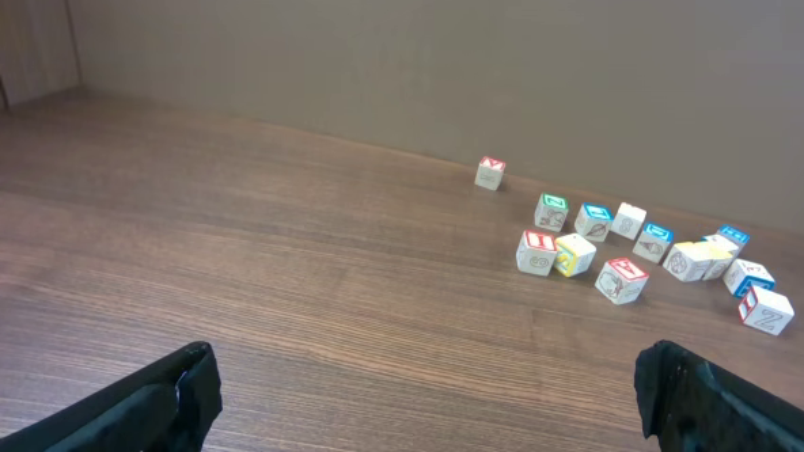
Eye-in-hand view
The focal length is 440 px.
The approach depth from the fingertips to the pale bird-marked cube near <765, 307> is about 25.7 cm.
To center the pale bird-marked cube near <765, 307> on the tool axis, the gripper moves 30.8 cm right and 19.1 cm down.
